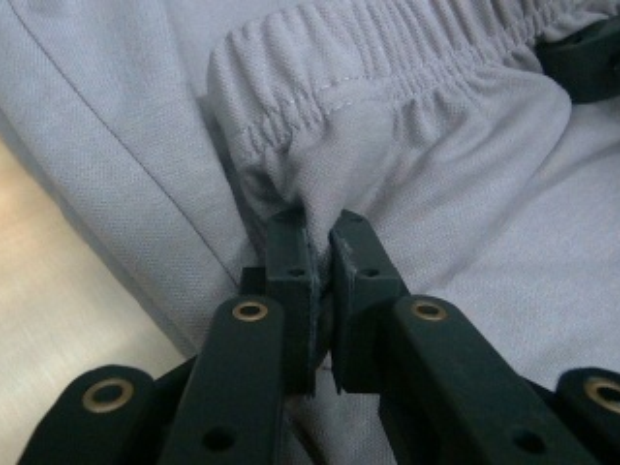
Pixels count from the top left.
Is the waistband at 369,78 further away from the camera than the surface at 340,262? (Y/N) Y
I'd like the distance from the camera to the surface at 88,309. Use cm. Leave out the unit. 10.3
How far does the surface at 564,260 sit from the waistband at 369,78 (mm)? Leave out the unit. 69
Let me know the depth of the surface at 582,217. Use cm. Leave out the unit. 12.0
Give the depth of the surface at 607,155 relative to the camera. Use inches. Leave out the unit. 5.4
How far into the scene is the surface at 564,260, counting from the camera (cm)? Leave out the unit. 11.0
